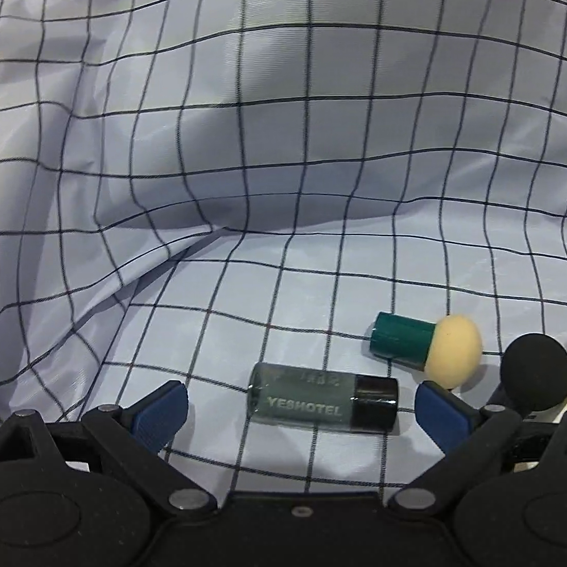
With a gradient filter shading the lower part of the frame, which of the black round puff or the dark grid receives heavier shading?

The black round puff

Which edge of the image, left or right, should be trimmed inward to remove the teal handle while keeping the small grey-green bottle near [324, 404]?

Right

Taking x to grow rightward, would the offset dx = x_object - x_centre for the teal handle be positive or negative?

Positive

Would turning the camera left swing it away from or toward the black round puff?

Away from

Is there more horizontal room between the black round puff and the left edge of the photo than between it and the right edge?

Yes

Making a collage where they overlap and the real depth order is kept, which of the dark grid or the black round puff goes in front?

The black round puff

